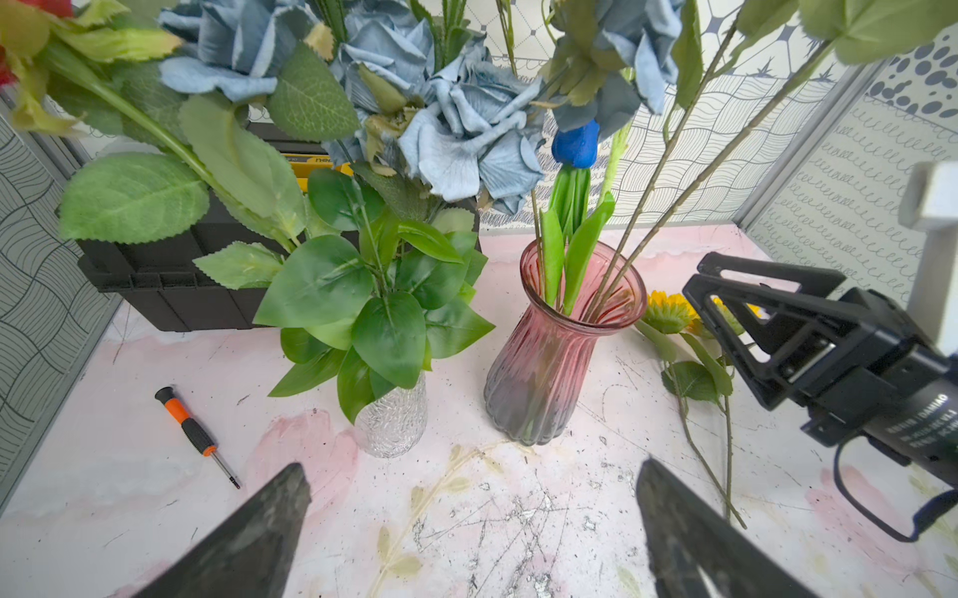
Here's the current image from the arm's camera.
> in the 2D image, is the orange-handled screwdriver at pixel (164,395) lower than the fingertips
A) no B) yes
A
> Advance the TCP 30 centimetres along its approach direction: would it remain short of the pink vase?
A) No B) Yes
A
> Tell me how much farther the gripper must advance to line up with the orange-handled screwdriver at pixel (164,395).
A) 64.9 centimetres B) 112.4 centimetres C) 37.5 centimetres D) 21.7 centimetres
D
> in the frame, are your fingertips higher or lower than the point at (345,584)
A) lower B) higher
B
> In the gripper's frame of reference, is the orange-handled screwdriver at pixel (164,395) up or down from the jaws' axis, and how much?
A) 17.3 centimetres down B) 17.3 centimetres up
A
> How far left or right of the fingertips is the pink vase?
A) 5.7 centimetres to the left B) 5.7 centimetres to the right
B
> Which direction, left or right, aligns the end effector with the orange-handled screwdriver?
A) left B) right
A
